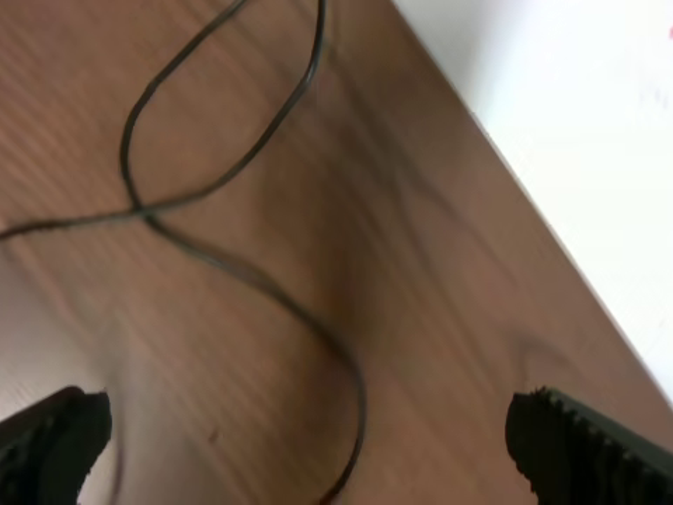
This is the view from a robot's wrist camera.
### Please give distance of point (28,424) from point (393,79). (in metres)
Estimated: 0.372 m.

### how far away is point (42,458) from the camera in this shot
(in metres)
0.071 m from the camera.

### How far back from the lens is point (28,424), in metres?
That's 0.067 m.

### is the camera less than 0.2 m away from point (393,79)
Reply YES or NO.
NO

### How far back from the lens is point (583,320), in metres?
Maybe 0.439 m.

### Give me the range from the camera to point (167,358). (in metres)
It's about 0.303 m away.

